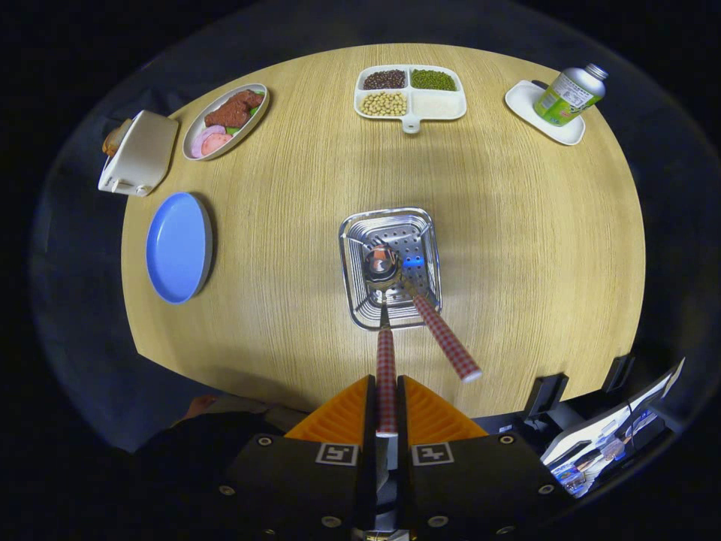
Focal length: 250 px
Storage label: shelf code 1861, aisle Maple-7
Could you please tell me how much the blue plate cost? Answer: Sorry, the photo can't show that.
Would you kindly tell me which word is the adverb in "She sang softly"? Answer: The adverb is "softly".
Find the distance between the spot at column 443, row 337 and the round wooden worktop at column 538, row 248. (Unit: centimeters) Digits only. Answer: 22.1
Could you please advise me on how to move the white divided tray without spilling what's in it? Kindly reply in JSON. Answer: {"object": "white divided tray", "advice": ["grip it firmly by the rim or handle", "keep it level", "move it slowly", "set it down gently"]}
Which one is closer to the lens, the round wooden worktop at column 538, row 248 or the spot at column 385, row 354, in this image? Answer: spot at column 385, row 354
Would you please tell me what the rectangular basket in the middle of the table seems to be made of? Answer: Shiny metal, it seems.
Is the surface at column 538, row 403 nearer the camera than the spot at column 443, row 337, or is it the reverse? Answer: spot at column 443, row 337
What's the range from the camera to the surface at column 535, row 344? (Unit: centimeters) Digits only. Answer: 26.2
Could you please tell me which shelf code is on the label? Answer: The shelf code on the label is 1861.
